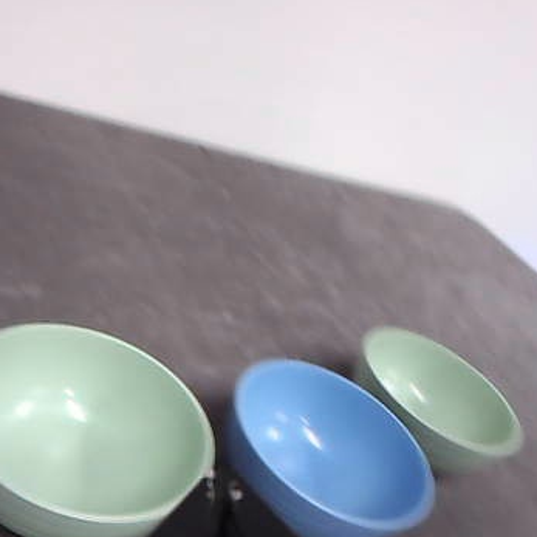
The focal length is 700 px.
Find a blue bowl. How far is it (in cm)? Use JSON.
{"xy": [314, 444], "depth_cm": 49.2}
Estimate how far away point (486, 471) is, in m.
0.594
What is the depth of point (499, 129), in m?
1.076
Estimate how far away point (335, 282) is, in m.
0.754
